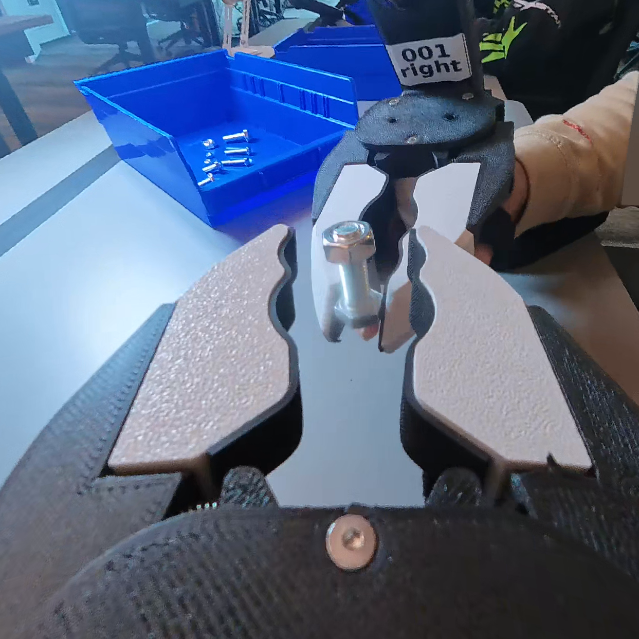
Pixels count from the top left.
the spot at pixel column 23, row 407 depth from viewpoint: 297 mm.
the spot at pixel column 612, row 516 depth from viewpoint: 58 mm.
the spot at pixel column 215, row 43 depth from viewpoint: 3637 mm.
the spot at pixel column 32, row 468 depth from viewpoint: 69 mm.
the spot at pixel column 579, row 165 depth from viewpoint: 281 mm.
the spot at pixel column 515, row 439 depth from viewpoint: 67 mm.
